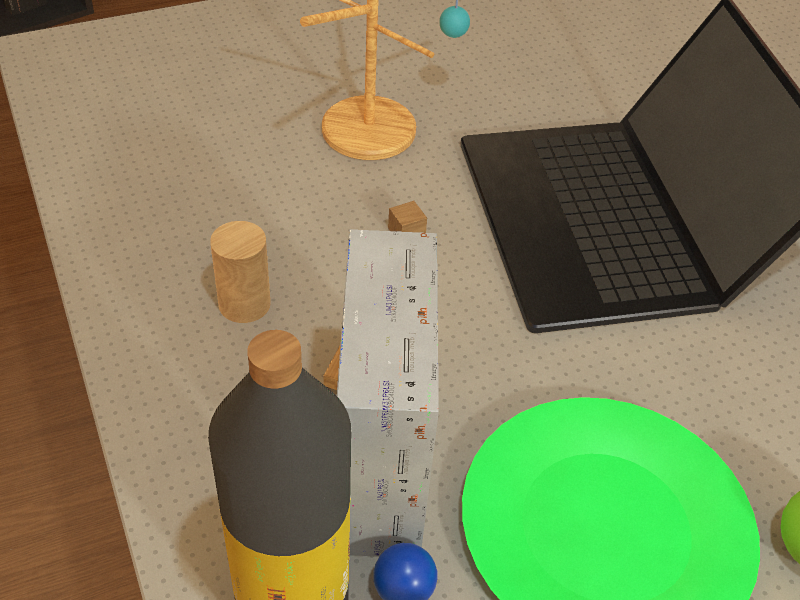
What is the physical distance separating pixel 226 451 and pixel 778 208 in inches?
24.90

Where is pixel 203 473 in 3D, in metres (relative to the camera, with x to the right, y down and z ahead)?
(-0.170, 0.150, 0.867)

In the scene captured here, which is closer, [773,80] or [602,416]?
[602,416]

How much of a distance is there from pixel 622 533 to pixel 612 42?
0.749m

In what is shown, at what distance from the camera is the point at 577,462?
88.7cm

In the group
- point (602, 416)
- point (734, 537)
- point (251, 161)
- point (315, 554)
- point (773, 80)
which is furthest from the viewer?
point (251, 161)

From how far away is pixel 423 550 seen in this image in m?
0.781

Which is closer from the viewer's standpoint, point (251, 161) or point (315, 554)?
point (315, 554)

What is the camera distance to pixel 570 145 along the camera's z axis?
1.176 m

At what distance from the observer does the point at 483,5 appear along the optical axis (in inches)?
54.98

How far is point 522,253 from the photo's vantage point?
1051mm

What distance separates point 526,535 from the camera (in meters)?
0.836

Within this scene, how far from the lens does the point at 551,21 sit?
137.7cm

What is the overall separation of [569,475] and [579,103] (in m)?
0.553

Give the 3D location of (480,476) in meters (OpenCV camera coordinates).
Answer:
(0.069, 0.151, 0.860)

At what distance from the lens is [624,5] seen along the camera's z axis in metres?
1.413

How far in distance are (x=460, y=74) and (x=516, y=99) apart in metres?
0.084
